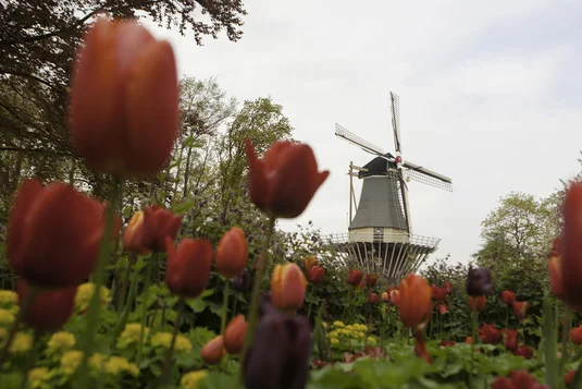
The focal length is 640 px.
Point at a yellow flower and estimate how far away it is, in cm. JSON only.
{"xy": [168, 341], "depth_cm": 100.7}
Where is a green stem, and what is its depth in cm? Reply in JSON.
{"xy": [254, 302], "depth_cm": 76.0}
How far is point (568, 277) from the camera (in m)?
0.639
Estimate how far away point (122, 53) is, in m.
0.643
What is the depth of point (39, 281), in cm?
65.5
